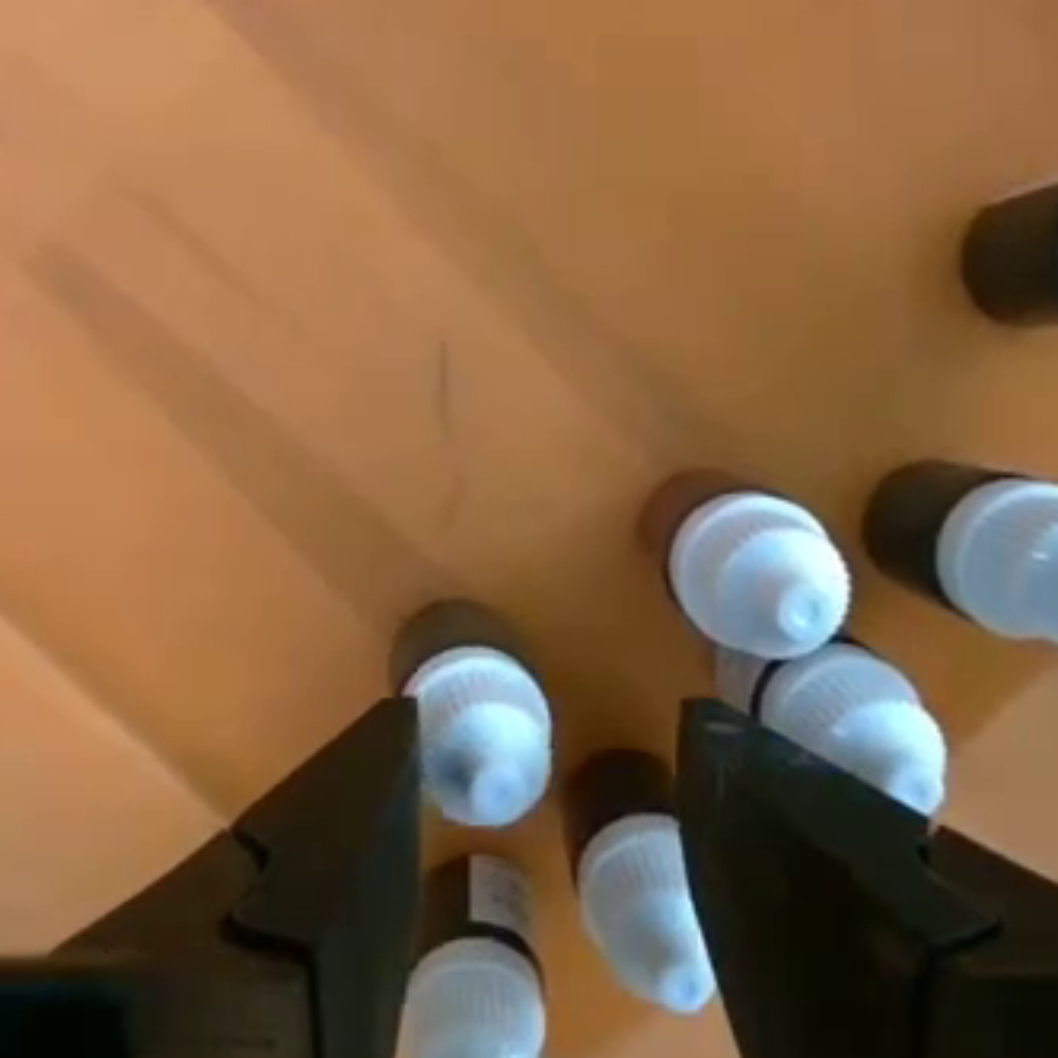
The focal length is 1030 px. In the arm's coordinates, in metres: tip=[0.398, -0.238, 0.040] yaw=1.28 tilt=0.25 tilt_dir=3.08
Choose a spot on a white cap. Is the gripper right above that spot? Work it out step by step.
White cap: at (756, 568)
Spot straight below the gripper: (559, 733)
Offset right in the picture ~ 0.021 m
Offset up in the picture ~ 0.018 m
Picture right, in the arm's axes = (cos(yaw), sin(yaw)) = (cos(1.28), sin(1.28)) = (0.287, 0.958)
Picture up, in the arm's axes = (-sin(yaw), cos(yaw)) = (-0.958, 0.287)
Move = offset right * picture right + offset up * picture up = 0.021 * (0.287, 0.958) + 0.018 * (-0.958, 0.287) = (-0.011, 0.025) m
Target = tip + move = (0.398, -0.238) + (-0.011, 0.025) = (0.387, -0.213) m
Distance to move = sqrt((-0.011)**2 + 0.025**2) = 0.027 m
Lined up (within 0.02 m)? 0.027 >= 0.02, so no
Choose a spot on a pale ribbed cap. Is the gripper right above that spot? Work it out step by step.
Pale ribbed cap: at (1050, 572)
Spot straight below the gripper: (559, 733)
Offset right in the picture ~ 0.051 m
Offset up in the picture ~ 0.016 m
Picture right, in the arm's axes = (cos(yaw), sin(yaw)) = (cos(1.28), sin(1.28)) = (0.287, 0.958)
Picture up, in the arm's axes = (-sin(yaw), cos(yaw)) = (-0.958, 0.287)
Move = offset right * picture right + offset up * picture up = 0.051 * (0.287, 0.958) + 0.016 * (-0.958, 0.287) = (-0.001, 0.053) m
Target = tip + move = (0.398, -0.238) + (-0.001, 0.053) = (0.397, -0.185) m
Distance to move = sqrt((-0.001)**2 + 0.053**2) = 0.053 m
Lined up (within 0.02 m)? 0.053 >= 0.02, so no
